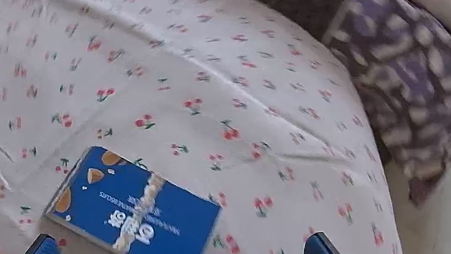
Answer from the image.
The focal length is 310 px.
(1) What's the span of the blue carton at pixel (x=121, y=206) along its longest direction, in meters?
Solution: 0.10 m
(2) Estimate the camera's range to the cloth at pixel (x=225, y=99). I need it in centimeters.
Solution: 26 cm
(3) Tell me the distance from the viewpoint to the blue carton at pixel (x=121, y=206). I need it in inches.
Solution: 7 in
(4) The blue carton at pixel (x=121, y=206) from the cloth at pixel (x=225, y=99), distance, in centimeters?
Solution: 13 cm
